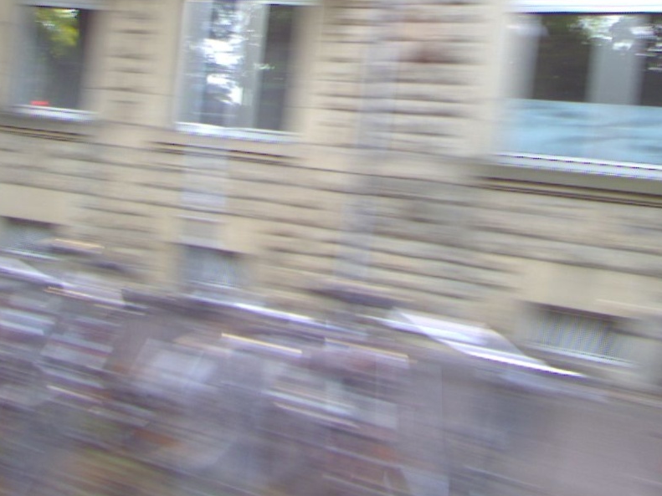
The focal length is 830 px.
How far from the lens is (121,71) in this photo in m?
8.67

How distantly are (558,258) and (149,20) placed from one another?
15.7 ft

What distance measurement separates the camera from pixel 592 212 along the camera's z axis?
6.72 meters

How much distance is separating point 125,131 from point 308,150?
2.04 metres

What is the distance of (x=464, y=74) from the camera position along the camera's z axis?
7173mm

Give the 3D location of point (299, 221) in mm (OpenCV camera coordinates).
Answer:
(-305, -257, 8024)

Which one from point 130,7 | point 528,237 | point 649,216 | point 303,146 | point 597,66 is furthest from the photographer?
point 597,66

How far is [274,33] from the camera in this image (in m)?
8.94

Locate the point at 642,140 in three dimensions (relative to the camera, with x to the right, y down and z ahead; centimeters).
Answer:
(257, -86, 680)

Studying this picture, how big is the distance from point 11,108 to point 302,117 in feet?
11.7

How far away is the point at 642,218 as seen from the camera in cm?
648

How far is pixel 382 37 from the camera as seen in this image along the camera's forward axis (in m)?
7.60

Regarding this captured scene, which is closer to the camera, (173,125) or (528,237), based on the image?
(528,237)

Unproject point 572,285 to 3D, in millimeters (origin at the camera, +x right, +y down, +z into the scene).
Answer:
(1972, 295, 6767)

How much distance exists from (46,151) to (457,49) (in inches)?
181

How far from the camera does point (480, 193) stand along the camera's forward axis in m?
7.08

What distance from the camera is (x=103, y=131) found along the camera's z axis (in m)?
8.72

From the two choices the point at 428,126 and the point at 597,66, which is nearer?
the point at 428,126

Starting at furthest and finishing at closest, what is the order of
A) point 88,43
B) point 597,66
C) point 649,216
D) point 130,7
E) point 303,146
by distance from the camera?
point 597,66 → point 88,43 → point 130,7 → point 303,146 → point 649,216

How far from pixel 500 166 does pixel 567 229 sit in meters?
0.77

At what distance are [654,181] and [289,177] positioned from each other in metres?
3.35

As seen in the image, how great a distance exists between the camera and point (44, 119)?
9.23m

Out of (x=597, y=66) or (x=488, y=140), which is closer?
(x=488, y=140)
